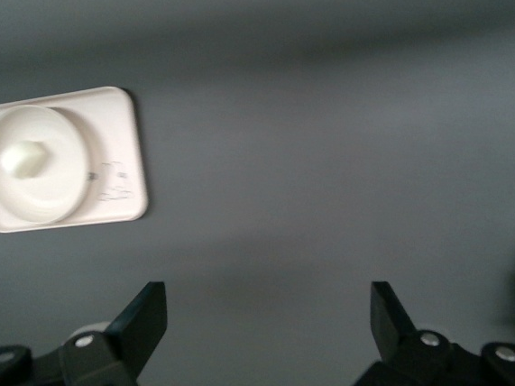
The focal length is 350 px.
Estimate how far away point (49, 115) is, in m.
0.582
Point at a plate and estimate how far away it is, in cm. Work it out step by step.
Pixel: (42, 198)
Endpoints: (41, 106), (41, 223)
Apparent size = 223 - 106 = 117 px
Physical size ≈ 20.2 cm
Depth = focal length * physical size / apparent size = 350 * 20.2 / 117 = 60.4 cm
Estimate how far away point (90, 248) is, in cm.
60.3
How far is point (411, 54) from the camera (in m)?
0.505
